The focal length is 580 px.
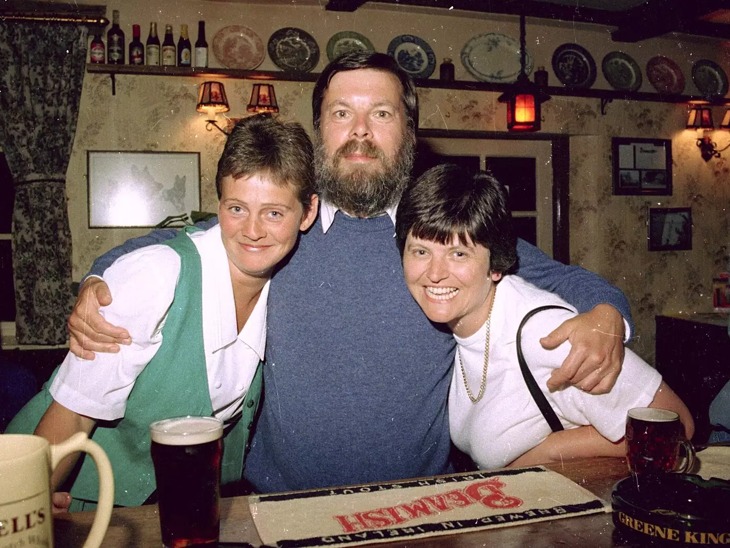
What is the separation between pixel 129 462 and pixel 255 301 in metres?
0.48

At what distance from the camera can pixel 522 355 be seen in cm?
130

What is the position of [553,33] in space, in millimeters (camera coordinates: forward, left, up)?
(4932, -1601, 2044)

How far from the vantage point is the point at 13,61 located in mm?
3955

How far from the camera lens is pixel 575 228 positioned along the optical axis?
5.09 meters

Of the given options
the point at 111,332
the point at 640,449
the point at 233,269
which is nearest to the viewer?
the point at 640,449

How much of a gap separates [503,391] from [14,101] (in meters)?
4.07

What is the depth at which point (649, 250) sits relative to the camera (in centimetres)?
528

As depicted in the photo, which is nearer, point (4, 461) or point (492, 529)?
point (4, 461)

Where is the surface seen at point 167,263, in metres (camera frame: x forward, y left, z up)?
(1.27, 0.43, 0.02)

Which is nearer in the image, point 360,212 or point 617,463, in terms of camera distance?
point 617,463

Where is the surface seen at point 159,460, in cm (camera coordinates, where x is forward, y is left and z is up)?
(81, 29, -26)

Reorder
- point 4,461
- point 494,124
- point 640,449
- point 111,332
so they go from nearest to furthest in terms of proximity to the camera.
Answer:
point 4,461 → point 640,449 → point 111,332 → point 494,124

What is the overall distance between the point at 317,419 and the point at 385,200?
0.64m

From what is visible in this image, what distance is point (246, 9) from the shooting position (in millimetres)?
4198

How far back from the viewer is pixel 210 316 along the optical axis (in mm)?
1318

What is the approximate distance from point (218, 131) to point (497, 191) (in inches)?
129

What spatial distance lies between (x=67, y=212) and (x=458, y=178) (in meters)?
3.54

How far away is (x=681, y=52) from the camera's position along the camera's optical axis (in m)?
5.38

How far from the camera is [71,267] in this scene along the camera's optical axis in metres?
4.05

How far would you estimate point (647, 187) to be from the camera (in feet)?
17.3

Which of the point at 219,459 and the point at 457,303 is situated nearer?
the point at 219,459

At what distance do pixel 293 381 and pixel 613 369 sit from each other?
76cm
